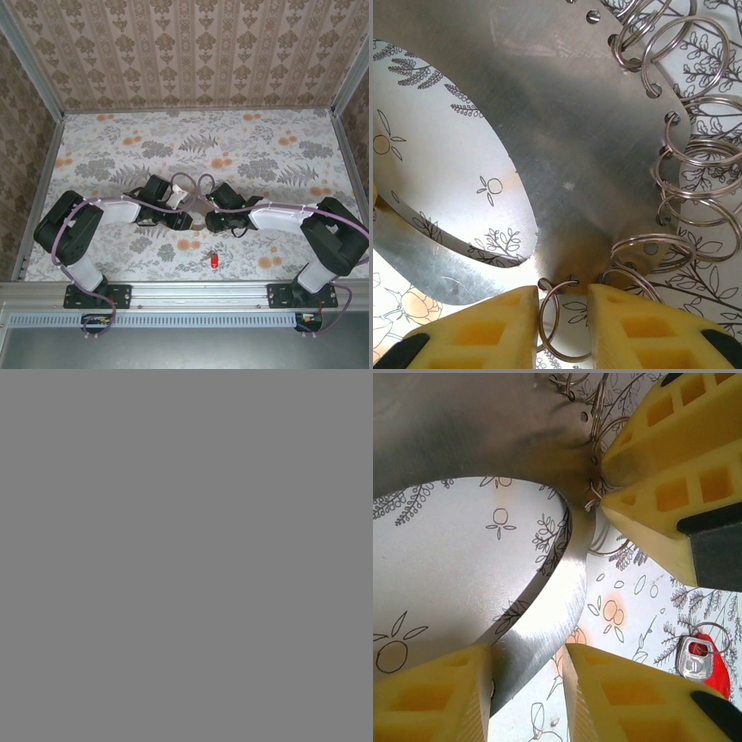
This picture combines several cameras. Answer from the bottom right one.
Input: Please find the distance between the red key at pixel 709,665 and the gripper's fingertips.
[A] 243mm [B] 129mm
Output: [B]
